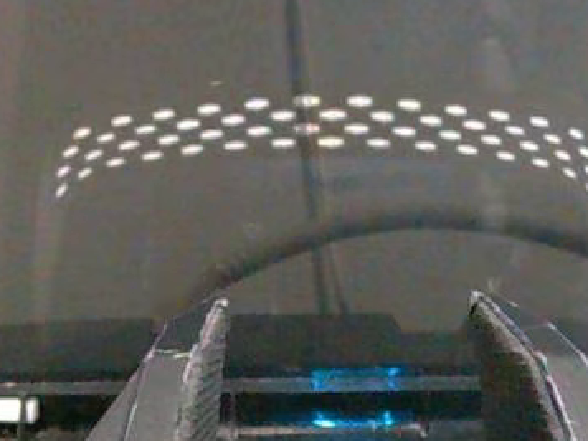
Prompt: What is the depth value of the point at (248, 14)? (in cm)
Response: Maybe 29.4 centimeters.

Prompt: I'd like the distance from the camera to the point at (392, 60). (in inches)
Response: It's 12.1 inches away.

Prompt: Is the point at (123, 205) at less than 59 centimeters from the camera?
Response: yes

